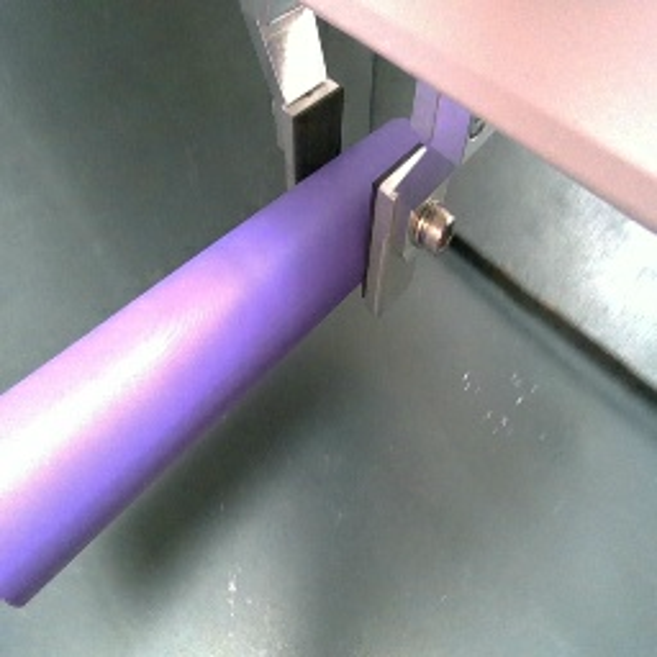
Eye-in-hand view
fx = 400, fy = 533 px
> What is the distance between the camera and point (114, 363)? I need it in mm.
It's 109 mm away.
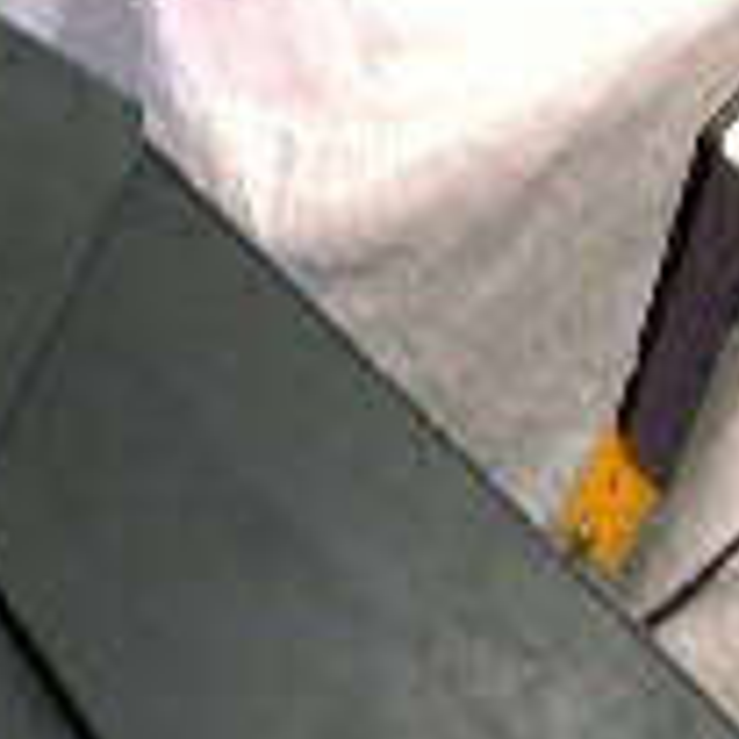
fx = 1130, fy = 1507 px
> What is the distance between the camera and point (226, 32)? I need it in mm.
It's 742 mm away.
